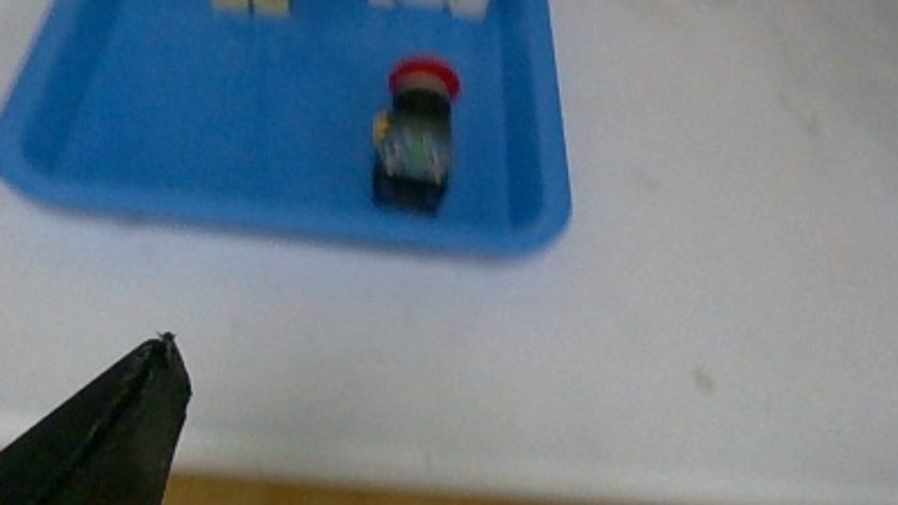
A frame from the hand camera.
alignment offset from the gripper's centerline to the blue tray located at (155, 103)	Left 16.3 cm / down 14.1 cm
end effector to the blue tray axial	34.2 cm
